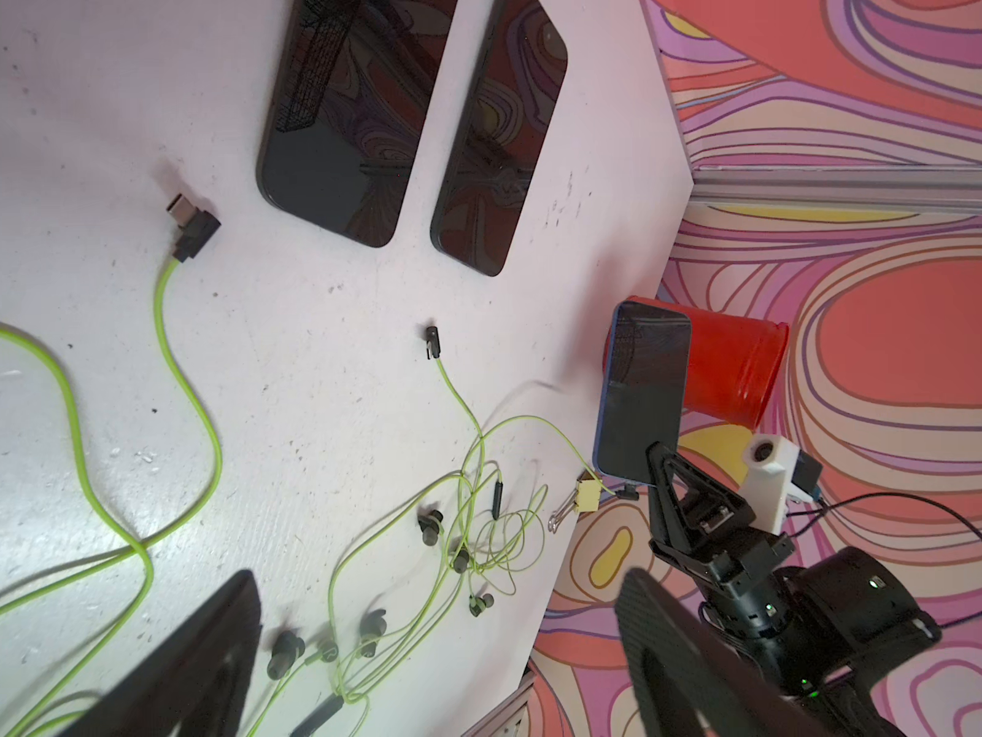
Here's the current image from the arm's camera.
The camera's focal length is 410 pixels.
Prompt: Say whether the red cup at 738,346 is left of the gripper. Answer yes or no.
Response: No

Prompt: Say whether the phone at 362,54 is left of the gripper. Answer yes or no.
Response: Yes

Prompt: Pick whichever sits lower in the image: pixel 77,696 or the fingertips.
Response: Pixel 77,696

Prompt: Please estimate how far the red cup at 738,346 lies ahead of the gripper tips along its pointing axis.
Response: 302mm

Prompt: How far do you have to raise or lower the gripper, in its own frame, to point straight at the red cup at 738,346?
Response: Down: 80mm

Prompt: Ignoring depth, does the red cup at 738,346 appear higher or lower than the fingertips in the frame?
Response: Higher

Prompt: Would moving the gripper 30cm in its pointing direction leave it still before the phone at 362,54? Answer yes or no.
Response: No

